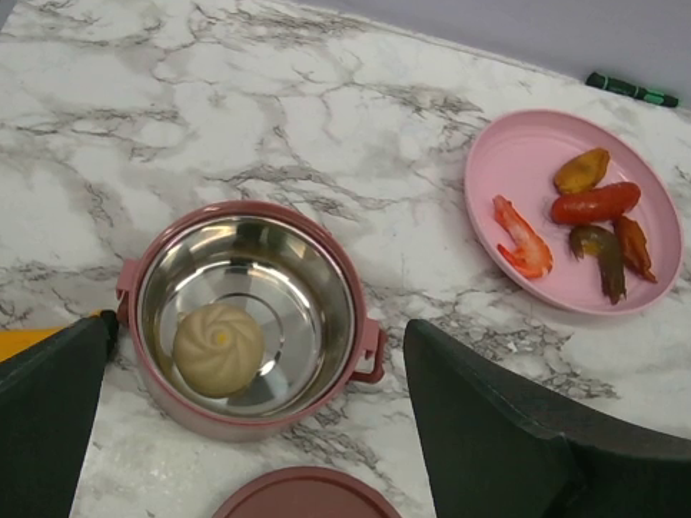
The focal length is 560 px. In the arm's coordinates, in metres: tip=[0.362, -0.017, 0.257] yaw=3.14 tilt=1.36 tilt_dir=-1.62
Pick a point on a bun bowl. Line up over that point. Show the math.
Bun bowl: at (246, 427)
Spot straight below the gripper: (199, 462)
Error right in the picture ≈ 0.022 m
Error up in the picture ≈ 0.011 m
Picture right, in the arm's axes = (cos(yaw), sin(yaw)) = (cos(3.14), sin(3.14)) = (-1.000, 0.002)
Picture up, in the arm's axes = (-sin(yaw), cos(yaw)) = (-0.002, -1.000)
Move = error right × picture right + error up × picture up = 0.022 × (-1.000, 0.002) + 0.011 × (-0.002, -1.000) = (-0.022, -0.011) m
New position = tip + move = (0.362, -0.017) + (-0.022, -0.011) = (0.340, -0.028) m
Length of the move = √((-0.022)² + (-0.011)²) = 0.025 m
Lined up before moving (within 0.02 m)? 0.025 ≥ 0.02, so no
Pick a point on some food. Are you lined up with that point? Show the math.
Food: at (594, 202)
Spot straight below the gripper: (199, 462)
Error right in the picture ≈ 0.318 m
Error up in the picture ≈ 0.210 m
Picture right, in the arm's axes = (cos(yaw), sin(yaw)) = (cos(3.14), sin(3.14)) = (-1.000, 0.002)
Picture up, in the arm's axes = (-sin(yaw), cos(yaw)) = (-0.002, -1.000)
Move = error right × picture right + error up × picture up = 0.318 × (-1.000, 0.002) + 0.210 × (-0.002, -1.000) = (-0.318, -0.209) m
New position = tip + move = (0.362, -0.017) + (-0.318, -0.209) = (0.044, -0.226) m
Length of the move = √((-0.318)² + (-0.209)²) = 0.381 m
Lined up (within 0.02 m)? 0.381 ≥ 0.02, so no
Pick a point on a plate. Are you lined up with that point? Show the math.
Plate: at (504, 162)
Spot straight below the gripper: (199, 462)
Error right in the picture ≈ 0.256 m
Error up in the picture ≈ 0.259 m
Picture right, in the arm's axes = (cos(yaw), sin(yaw)) = (cos(3.14), sin(3.14)) = (-1.000, 0.002)
Picture up, in the arm's axes = (-sin(yaw), cos(yaw)) = (-0.002, -1.000)
Move = error right × picture right + error up × picture up = 0.256 × (-1.000, 0.002) + 0.259 × (-0.002, -1.000) = (-0.257, -0.258) m
New position = tip + move = (0.362, -0.017) + (-0.257, -0.258) = (0.105, -0.275) m
Length of the move = √((-0.257)² + (-0.258)²) = 0.364 m
Lined up (within 0.02 m)? 0.364 ≥ 0.02, so no
